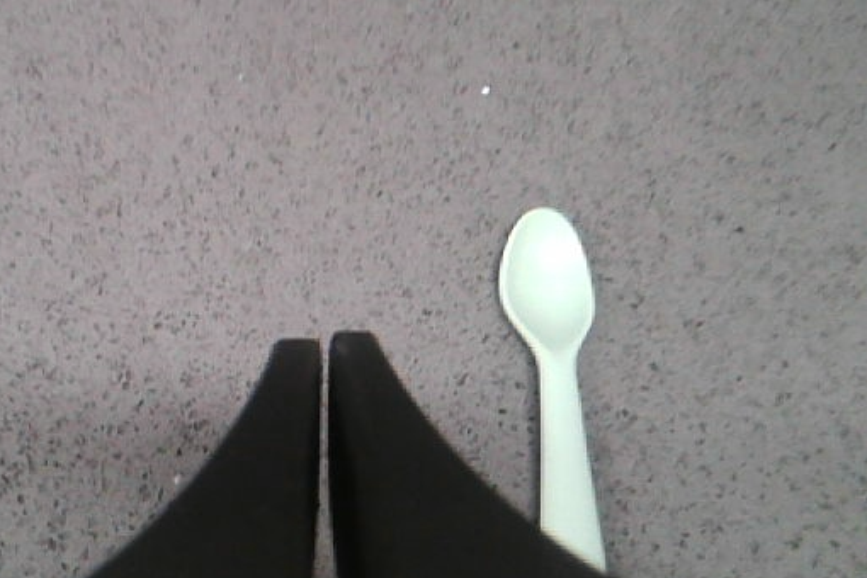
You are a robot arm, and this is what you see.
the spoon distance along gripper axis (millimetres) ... 158
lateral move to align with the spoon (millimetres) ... right by 83
